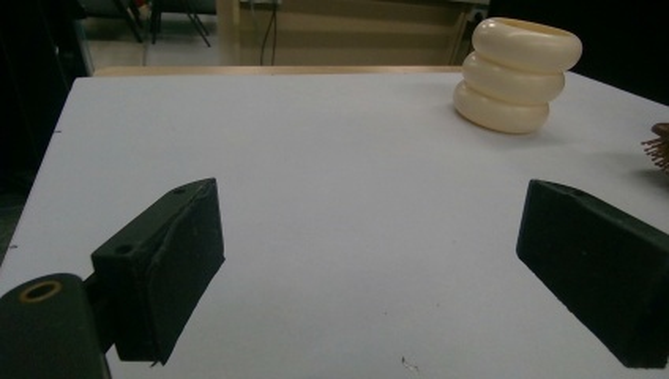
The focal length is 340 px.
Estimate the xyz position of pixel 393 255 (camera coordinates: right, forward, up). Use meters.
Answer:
(0.034, 0.196, -0.037)

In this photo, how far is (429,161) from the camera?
0.969ft

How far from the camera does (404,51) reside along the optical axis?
70.39 inches

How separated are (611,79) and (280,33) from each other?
1.26 metres

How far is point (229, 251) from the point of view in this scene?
0.599 feet

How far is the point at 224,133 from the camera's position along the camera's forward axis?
0.950ft

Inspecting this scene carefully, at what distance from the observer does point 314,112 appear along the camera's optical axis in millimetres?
348

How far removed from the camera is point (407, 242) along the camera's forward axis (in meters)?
0.21

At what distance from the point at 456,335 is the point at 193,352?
0.378ft

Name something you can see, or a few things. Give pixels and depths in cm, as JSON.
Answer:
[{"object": "pot", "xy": [518, 75], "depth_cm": 33.3}]

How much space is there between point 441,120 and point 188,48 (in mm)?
3042

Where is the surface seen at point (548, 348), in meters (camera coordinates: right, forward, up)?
(0.100, 0.159, -0.074)

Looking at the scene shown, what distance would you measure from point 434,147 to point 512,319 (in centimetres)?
18.3

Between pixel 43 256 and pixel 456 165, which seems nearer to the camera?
pixel 43 256

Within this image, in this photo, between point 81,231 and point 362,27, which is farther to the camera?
point 362,27

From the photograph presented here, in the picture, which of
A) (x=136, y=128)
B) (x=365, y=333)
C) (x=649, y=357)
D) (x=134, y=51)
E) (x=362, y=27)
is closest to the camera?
(x=649, y=357)

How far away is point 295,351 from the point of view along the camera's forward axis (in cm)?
14.2

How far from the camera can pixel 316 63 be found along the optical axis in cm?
164.2
